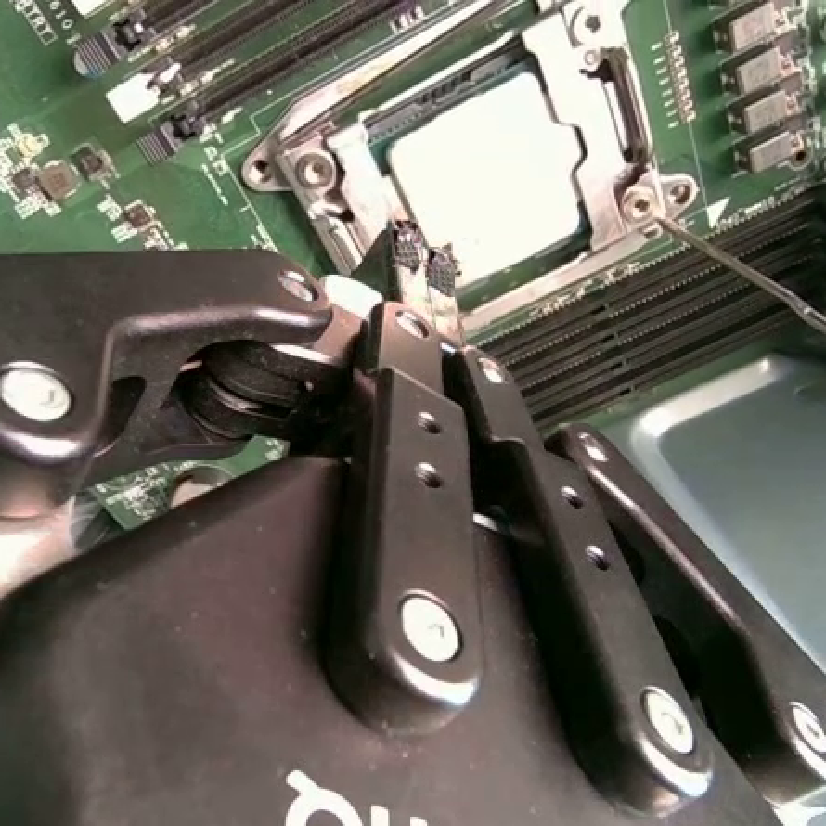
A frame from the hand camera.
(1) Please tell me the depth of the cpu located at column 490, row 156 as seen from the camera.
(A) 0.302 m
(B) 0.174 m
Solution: (B) 0.174 m
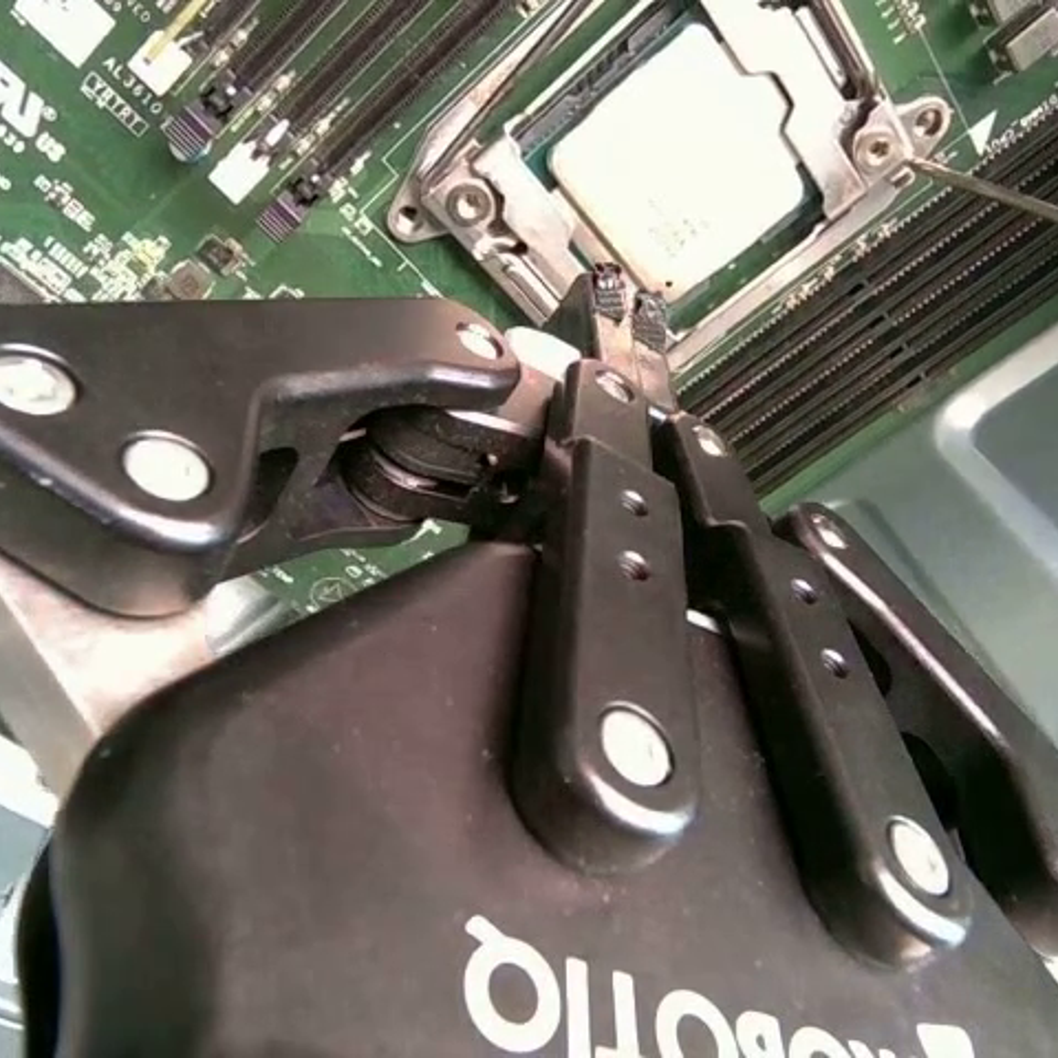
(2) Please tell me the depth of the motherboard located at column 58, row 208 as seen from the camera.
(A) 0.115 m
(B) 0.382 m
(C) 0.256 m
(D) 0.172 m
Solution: (D) 0.172 m
